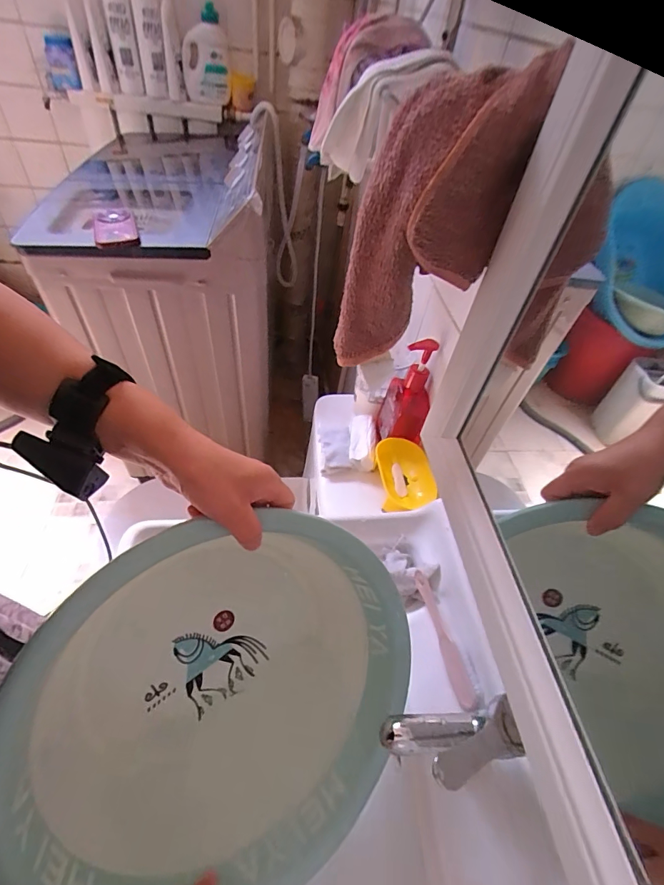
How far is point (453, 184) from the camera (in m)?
0.26
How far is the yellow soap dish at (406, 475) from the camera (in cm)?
71.9
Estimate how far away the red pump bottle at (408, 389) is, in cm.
73.8
